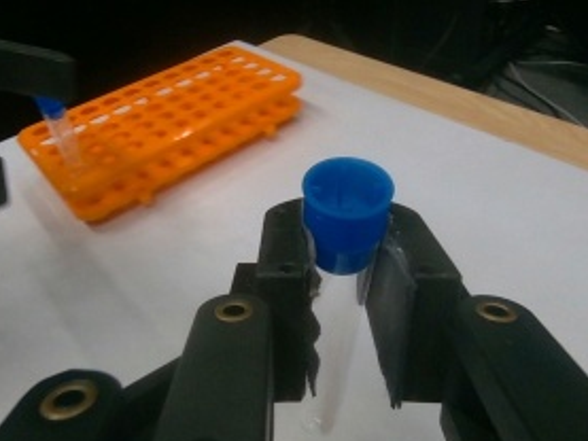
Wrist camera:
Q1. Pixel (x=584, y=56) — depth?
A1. Roughly 62.8 inches

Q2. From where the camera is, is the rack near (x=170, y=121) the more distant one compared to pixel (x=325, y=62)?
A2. Nope

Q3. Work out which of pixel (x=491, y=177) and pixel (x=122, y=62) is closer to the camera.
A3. Pixel (x=491, y=177)

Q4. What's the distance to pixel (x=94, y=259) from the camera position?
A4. Roughly 13.7 inches

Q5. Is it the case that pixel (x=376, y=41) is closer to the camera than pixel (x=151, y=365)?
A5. Nope

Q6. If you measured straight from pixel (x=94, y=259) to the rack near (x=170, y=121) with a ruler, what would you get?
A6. Roughly 5.2 inches

